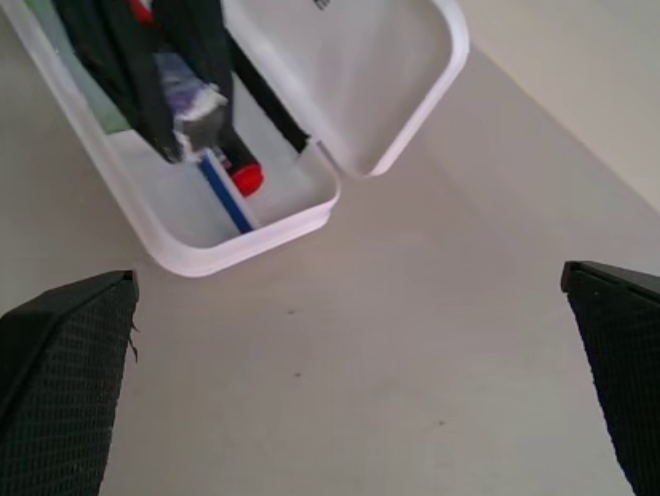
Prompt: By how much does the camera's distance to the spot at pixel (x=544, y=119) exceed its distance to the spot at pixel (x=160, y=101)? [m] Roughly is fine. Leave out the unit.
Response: 0.21

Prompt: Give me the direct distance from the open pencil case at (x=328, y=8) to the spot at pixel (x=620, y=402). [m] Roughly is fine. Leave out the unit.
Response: 0.22

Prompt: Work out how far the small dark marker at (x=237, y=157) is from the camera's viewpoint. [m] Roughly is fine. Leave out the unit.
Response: 0.26

